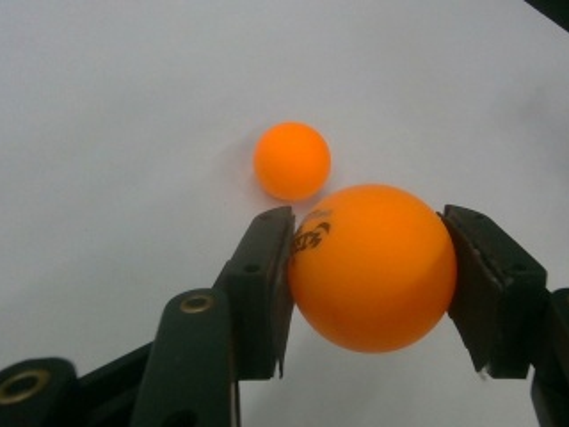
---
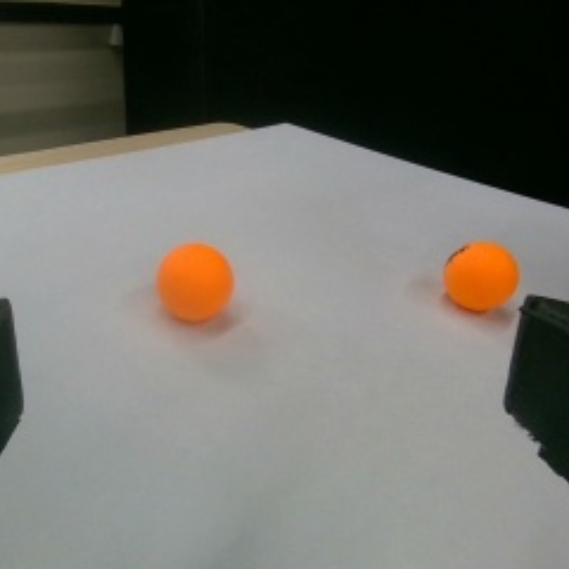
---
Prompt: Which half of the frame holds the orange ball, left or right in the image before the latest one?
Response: right

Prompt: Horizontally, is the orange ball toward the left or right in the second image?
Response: left

